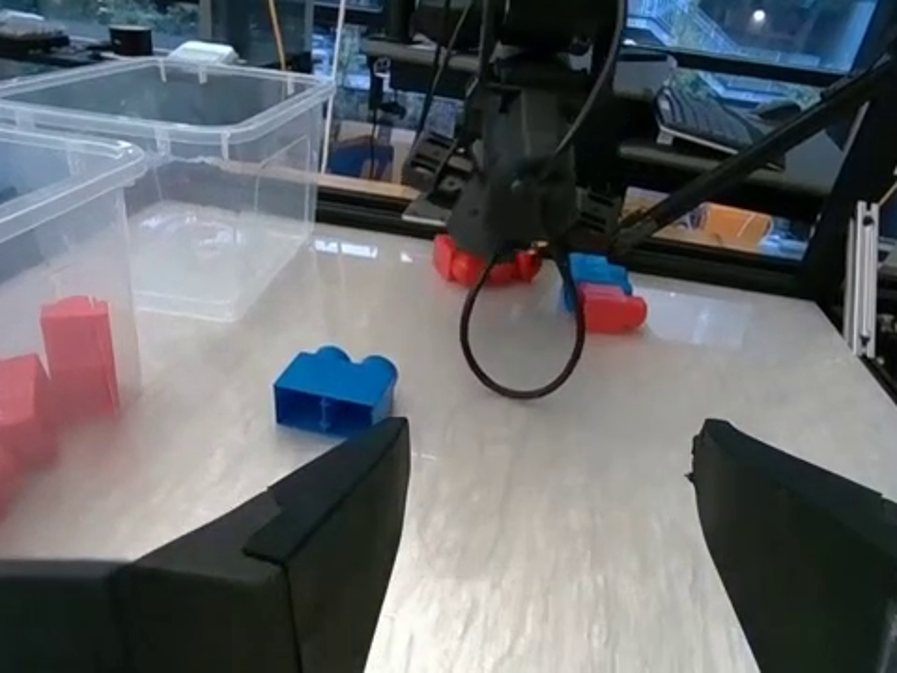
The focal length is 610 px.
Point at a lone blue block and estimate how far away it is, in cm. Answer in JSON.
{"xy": [333, 389], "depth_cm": 35.3}
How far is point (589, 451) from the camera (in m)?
0.379
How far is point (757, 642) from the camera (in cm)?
8.3
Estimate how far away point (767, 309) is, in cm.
59.2
